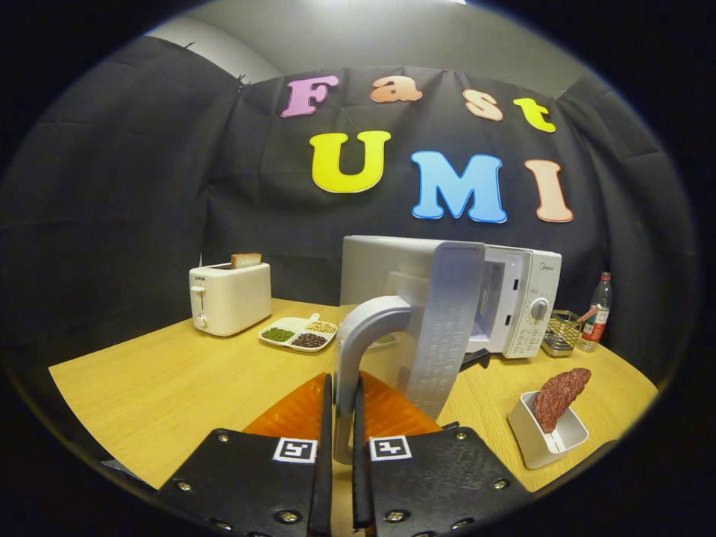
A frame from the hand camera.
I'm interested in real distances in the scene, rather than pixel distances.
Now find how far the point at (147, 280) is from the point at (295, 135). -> Close to 88.0 centimetres.
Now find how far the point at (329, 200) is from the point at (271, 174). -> Close to 27.8 centimetres.
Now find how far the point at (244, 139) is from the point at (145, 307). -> Close to 90.4 centimetres.
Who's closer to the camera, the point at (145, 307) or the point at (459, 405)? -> Looks like the point at (459, 405).
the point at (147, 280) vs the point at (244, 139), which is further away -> My answer is the point at (244, 139).
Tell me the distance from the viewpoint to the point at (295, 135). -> 87.4 centimetres.
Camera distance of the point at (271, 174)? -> Looks like 87.1 centimetres.
